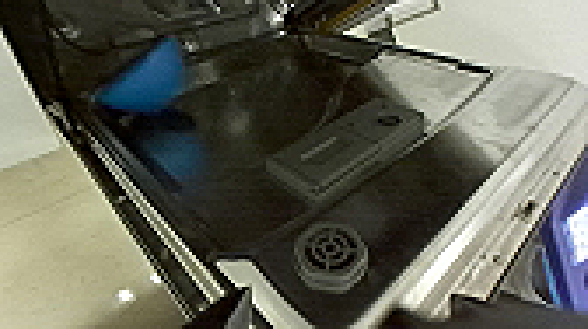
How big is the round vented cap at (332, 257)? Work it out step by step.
Physical span ≈ 4.5 cm
Opposite edges: (295, 257), (365, 257)
Span in the image = 365 − 295 = 70 px
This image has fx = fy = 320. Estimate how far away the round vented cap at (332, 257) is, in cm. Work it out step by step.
Distance from the camera = focal length × physical span / span in the image = 320 × 4.5 / 70 = 20.6 cm
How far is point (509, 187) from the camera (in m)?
0.264
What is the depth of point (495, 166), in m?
0.276
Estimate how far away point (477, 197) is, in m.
0.250
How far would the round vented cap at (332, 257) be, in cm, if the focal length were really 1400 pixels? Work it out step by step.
Distance from the camera = focal length × physical span / span in the image = 1400 × 4.5 / 70 = 90.0 cm
